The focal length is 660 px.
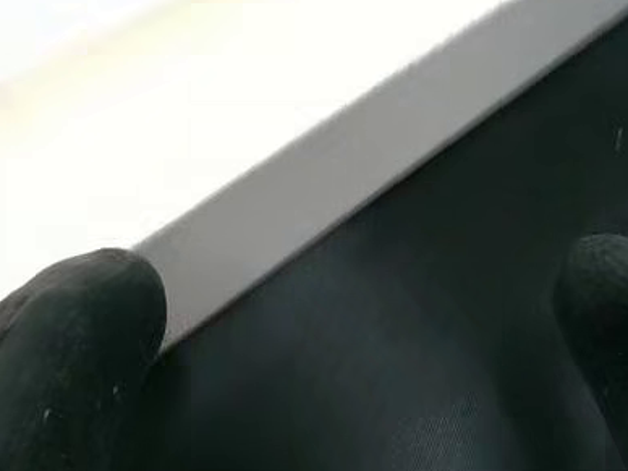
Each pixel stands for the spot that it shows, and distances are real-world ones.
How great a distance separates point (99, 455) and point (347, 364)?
0.058 metres

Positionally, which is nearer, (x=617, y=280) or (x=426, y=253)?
(x=617, y=280)

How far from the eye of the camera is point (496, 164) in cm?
14.9

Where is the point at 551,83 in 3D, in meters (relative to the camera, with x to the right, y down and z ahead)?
(0.058, -0.037, 0.160)

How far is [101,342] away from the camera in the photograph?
3.06 inches

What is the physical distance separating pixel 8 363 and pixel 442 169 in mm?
107

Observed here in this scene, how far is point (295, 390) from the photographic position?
0.122 m

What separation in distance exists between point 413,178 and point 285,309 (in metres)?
0.043

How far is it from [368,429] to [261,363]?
0.077 ft

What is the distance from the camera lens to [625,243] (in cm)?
9.1

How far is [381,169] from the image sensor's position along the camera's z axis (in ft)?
0.463

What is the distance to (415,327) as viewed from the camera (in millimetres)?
126

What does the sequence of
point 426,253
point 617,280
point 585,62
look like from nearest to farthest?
1. point 617,280
2. point 426,253
3. point 585,62

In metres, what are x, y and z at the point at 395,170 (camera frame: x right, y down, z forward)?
(0.018, -0.014, 0.144)

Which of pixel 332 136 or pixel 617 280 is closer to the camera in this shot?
pixel 617 280

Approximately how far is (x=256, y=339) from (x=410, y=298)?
0.031 metres

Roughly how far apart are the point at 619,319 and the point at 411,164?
7.1 cm

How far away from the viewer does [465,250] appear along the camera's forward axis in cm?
13.6

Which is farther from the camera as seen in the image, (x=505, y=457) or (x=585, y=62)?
(x=585, y=62)

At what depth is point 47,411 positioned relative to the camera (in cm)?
6.4

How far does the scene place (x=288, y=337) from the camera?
0.127 m

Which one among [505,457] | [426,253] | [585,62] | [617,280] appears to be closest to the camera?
[617,280]

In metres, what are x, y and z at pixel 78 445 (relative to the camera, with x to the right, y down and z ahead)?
(-0.025, 0.023, 0.069)
